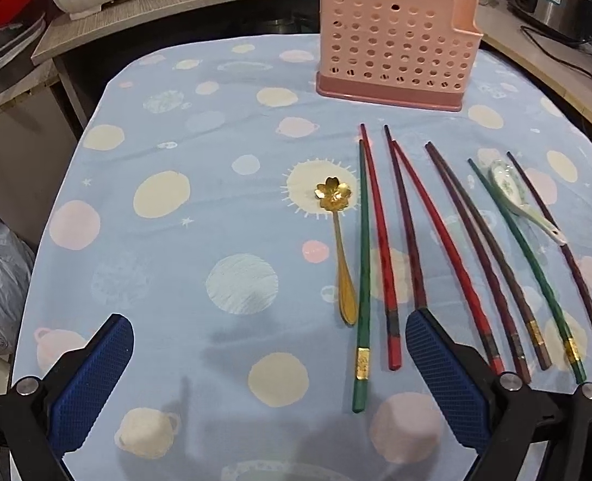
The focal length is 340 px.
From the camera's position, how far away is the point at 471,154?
315 mm

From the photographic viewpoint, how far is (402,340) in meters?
0.206

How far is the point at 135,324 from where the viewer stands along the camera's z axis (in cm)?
20.6

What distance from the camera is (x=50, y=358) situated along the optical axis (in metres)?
0.178

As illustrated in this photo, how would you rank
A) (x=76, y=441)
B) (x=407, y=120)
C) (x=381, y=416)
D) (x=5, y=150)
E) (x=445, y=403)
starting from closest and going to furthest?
(x=76, y=441), (x=445, y=403), (x=381, y=416), (x=407, y=120), (x=5, y=150)

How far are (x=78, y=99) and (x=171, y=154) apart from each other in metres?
0.439

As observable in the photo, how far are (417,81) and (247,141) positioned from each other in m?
0.211

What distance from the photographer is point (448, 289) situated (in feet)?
0.749

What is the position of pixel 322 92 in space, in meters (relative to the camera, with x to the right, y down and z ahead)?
(0.034, -0.173, 0.366)

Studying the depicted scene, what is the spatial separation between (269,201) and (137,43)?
1.871 ft

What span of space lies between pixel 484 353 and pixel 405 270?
8.7 centimetres

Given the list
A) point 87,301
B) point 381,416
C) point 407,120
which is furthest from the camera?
point 407,120

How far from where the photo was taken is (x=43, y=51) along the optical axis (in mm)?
381

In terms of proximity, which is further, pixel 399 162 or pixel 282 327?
pixel 399 162

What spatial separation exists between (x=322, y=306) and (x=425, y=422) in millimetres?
105

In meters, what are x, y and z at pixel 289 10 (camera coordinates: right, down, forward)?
(-0.005, -0.571, 0.691)

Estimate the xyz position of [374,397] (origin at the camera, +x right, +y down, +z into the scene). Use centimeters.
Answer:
(5.0, 9.6, 18.6)

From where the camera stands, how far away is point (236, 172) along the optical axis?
0.289 metres

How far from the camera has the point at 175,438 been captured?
0.166 metres

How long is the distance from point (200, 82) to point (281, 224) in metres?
0.254

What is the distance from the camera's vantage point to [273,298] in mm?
223

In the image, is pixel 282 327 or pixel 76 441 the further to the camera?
pixel 282 327

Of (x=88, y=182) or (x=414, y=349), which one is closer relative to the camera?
(x=414, y=349)
